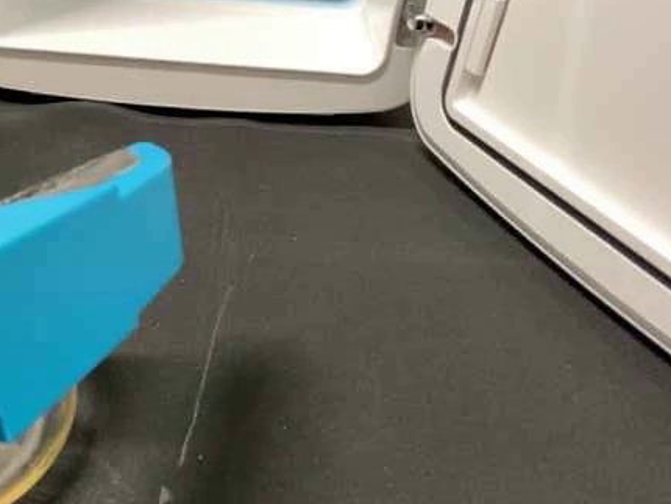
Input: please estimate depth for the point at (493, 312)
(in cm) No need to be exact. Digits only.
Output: 26
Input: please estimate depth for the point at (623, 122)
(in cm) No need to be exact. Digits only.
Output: 26
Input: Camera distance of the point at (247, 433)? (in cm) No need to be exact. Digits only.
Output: 20
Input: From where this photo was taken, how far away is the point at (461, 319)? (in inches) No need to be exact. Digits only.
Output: 10
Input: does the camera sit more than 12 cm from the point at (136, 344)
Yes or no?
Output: yes
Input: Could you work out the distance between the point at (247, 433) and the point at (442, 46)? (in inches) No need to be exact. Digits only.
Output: 8
